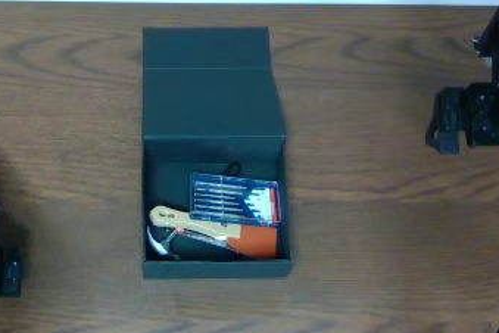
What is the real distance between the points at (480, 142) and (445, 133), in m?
0.039
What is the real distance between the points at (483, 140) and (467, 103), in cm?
4.1
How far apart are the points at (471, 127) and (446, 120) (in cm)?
2.9
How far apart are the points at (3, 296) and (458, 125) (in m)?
0.561
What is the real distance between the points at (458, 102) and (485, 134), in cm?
4.7
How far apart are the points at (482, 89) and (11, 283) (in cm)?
58.0
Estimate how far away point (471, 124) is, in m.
0.679
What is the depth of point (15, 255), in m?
0.855
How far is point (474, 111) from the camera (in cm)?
68.1
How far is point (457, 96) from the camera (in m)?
0.703
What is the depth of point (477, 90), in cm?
68.4
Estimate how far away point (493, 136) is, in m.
0.680
